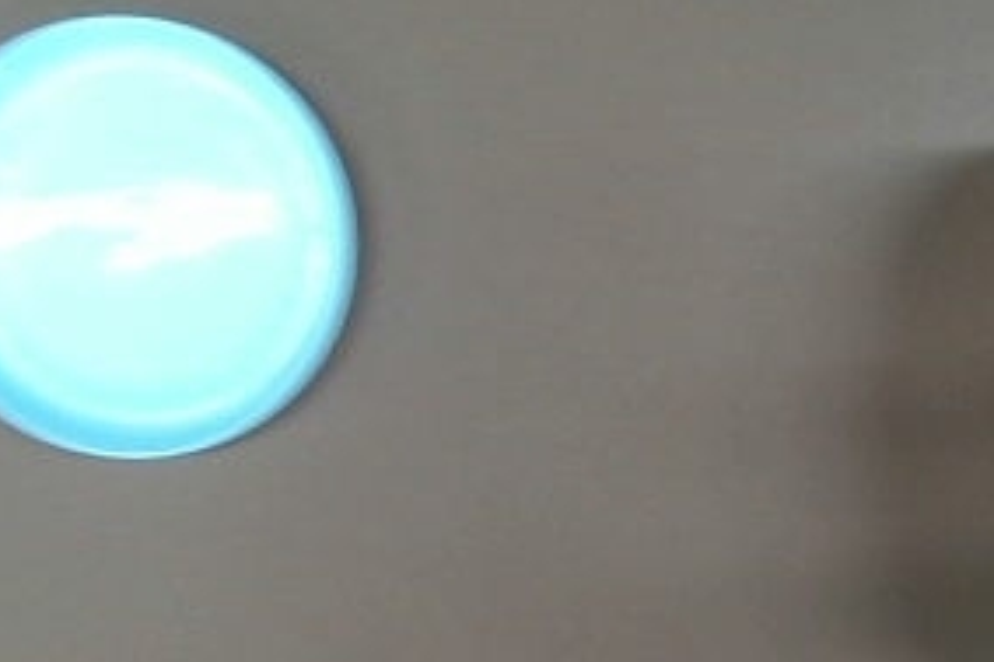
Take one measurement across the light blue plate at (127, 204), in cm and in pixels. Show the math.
True span: about 18.5 cm
Edges: (127, 19), (127, 457)
Span in pixels = 457 - 19 = 438 px
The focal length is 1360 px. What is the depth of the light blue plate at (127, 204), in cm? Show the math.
Depth = focal length * true span / span in pixels = 1360 * 18.5 / 438 = 57.4 cm
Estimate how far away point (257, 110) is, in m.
0.578
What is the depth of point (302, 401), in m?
0.608
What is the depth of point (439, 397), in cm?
61.2
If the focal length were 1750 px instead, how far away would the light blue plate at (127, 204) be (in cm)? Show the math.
Depth = focal length * true span / span in pixels = 1750 * 18.5 / 438 = 73.9 cm
